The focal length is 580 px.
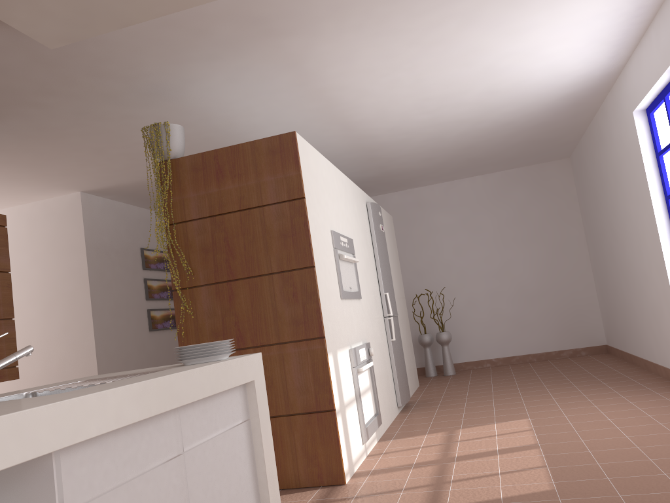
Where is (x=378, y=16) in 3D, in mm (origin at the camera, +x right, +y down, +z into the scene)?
(240, -1298, 3202)

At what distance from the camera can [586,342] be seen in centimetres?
724

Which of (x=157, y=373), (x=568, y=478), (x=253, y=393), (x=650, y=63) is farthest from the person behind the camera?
(x=650, y=63)

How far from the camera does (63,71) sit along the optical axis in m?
3.30

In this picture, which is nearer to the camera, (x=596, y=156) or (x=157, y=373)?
(x=157, y=373)

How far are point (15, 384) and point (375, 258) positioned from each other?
378 cm

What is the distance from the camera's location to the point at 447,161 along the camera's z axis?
6.71 meters

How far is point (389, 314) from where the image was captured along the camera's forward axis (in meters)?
5.22

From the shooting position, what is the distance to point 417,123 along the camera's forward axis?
5162mm

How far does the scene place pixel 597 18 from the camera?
3.62 meters

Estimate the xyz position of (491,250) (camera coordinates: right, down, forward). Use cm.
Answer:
(206, -1, 761)

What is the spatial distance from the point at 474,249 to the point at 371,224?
285 cm

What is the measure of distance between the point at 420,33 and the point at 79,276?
4.02m

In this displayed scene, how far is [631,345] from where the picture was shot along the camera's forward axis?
19.4 ft

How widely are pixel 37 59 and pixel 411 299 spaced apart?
222 inches

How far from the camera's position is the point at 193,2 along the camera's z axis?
2.57 meters

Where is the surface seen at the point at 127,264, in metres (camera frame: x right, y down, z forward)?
(-2.25, 0.15, 6.30)

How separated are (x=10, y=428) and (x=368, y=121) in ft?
13.7

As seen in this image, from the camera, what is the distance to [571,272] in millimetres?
7349

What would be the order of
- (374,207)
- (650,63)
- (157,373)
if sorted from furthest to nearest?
(374,207), (650,63), (157,373)

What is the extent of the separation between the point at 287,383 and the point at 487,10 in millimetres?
2405

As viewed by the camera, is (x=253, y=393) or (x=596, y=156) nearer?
(x=253, y=393)

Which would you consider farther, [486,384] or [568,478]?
[486,384]
